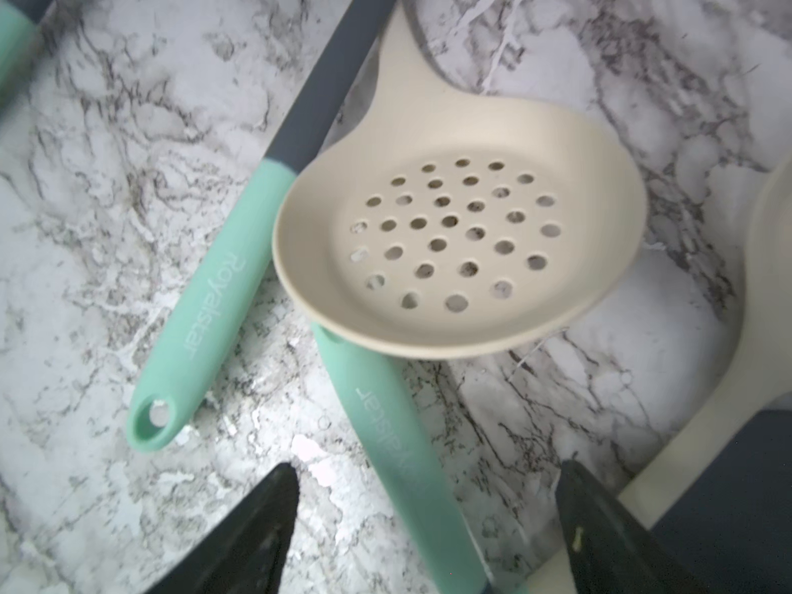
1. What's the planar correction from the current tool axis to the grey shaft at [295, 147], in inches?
The gripper should go 1.9 inches to the left and 3.1 inches up.
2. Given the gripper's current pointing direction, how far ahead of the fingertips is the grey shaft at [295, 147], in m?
About 0.062 meters, forward only.
